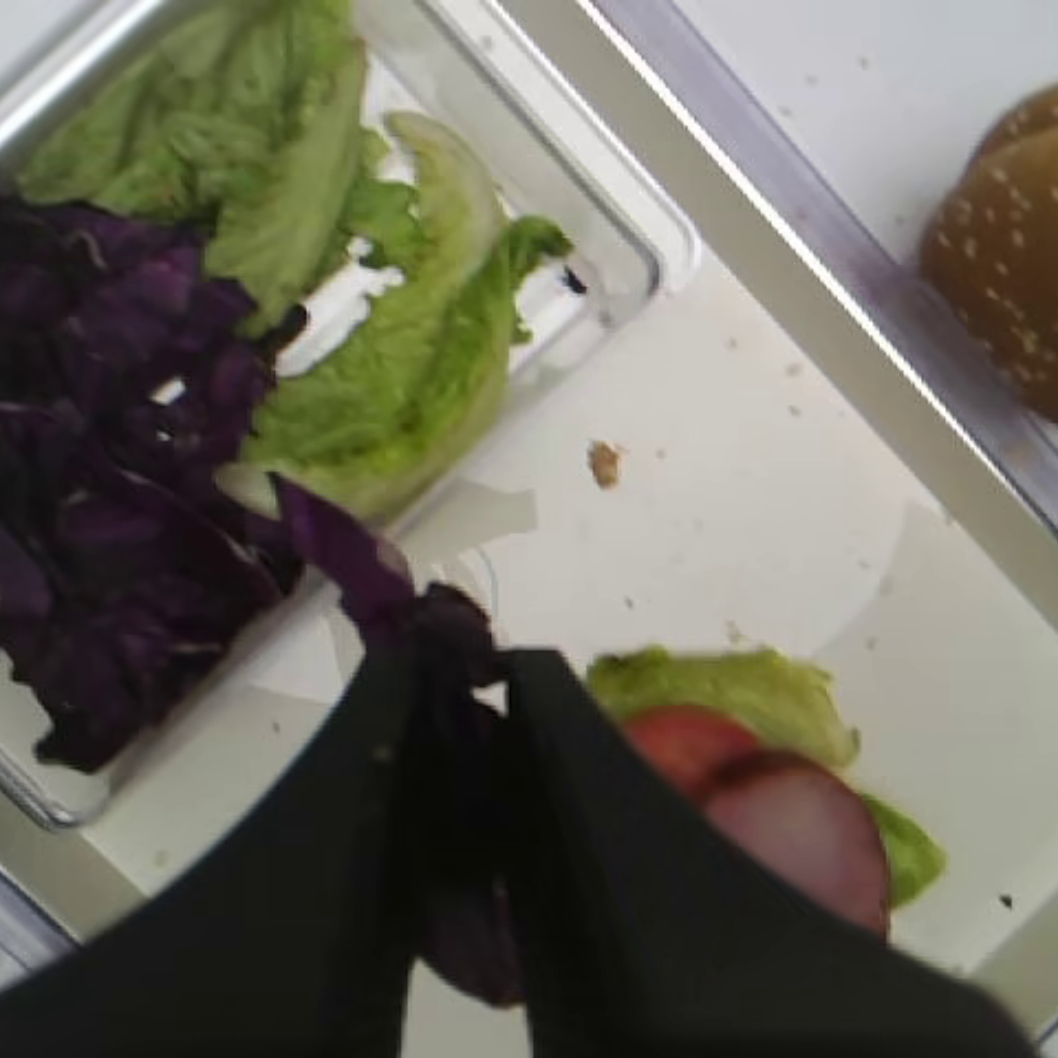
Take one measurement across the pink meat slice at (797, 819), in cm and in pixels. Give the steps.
Actual size ≈ 5.0 cm
Edge pixels: (728, 772), (890, 883)
Size in pixels = √((890 - 728)² + (883 - 772)²) = 196 px
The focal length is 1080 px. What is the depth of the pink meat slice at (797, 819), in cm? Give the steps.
Depth = focal length · actual size / size in pixels = 1080 · 5.0 / 196 = 27.6 cm
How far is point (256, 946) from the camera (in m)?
0.064
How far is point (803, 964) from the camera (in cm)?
6.1
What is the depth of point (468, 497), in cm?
29.4
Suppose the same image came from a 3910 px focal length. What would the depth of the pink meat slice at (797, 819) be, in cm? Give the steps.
Depth = focal length · actual size / size in pixels = 3910 · 5.0 / 196 = 99.7 cm
